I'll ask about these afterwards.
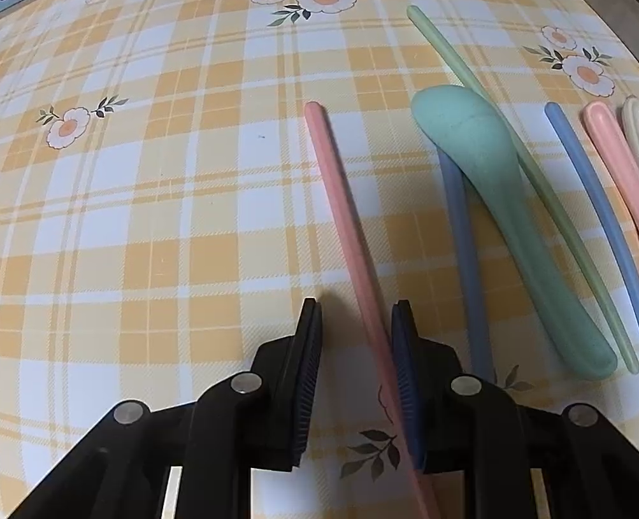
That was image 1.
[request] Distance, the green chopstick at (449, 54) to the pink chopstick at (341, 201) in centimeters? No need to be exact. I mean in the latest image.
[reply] Between the green chopstick at (449, 54) and the pink chopstick at (341, 201), the distance is 11 cm.
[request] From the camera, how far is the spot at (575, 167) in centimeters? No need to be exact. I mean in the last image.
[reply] Looking through the camera, the spot at (575, 167) is about 15 cm away.
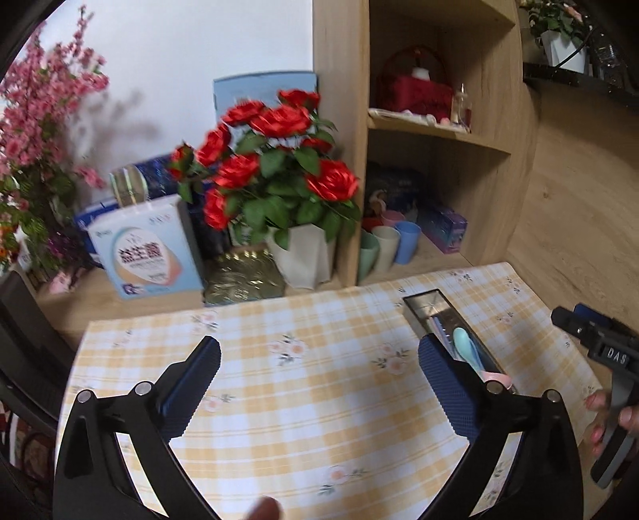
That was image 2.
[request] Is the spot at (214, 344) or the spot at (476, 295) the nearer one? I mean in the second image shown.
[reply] Of the spot at (214, 344) and the spot at (476, 295), the camera is closer to the spot at (214, 344).
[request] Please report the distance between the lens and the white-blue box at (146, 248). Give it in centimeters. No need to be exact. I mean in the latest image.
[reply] The white-blue box at (146, 248) has a depth from the camera of 47 cm.
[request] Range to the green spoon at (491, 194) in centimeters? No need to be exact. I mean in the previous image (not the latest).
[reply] The green spoon at (491, 194) sits 14 cm from the camera.
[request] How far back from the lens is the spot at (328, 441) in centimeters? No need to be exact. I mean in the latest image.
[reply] From the look of it, the spot at (328, 441) is 28 cm from the camera.
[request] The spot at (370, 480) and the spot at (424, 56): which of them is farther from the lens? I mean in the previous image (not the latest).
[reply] Of the two, the spot at (370, 480) and the spot at (424, 56), the farther is the spot at (424, 56).
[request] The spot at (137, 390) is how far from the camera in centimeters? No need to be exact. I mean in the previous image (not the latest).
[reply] Along the camera's viewing axis, the spot at (137, 390) is 13 cm out.
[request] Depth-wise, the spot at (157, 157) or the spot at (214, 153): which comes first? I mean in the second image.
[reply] Between the spot at (157, 157) and the spot at (214, 153), the lens is nearest to the spot at (214, 153).
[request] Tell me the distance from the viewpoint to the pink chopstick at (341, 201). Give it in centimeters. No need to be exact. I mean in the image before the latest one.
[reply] The distance between the lens and the pink chopstick at (341, 201) is 15 cm.
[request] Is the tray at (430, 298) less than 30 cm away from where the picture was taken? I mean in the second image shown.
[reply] nope
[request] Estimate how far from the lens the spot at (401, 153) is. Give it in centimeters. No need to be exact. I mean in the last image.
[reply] In camera coordinates, the spot at (401, 153) has a depth of 73 cm.
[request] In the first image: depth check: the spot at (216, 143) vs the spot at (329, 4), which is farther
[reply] Between the spot at (216, 143) and the spot at (329, 4), the one lying at greater depth is the spot at (329, 4).
